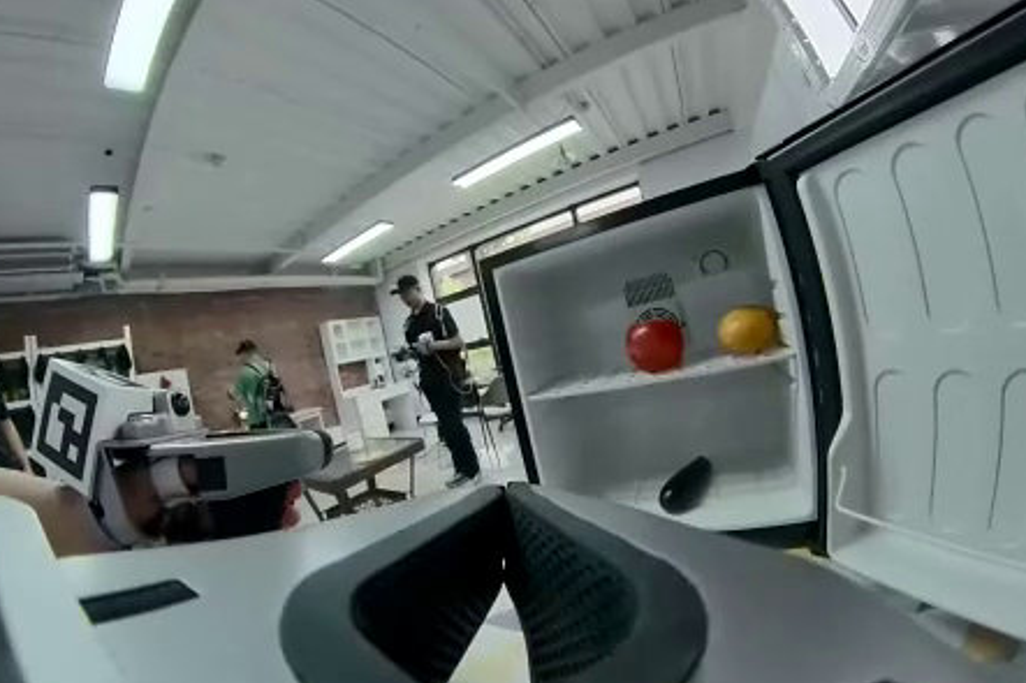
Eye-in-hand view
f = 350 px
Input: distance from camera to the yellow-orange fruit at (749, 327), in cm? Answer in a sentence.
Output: The z-distance from the camera to the yellow-orange fruit at (749, 327) is 37.4cm.
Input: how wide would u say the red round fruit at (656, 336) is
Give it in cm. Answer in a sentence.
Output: The physical width of the red round fruit at (656, 336) comes out to 7.7cm.
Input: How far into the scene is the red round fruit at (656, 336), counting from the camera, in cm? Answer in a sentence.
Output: The depth of the red round fruit at (656, 336) is 43.3cm.
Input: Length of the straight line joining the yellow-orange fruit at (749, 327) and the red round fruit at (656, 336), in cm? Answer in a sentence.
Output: From the yellow-orange fruit at (749, 327) to the red round fruit at (656, 336) it is 11.6cm.
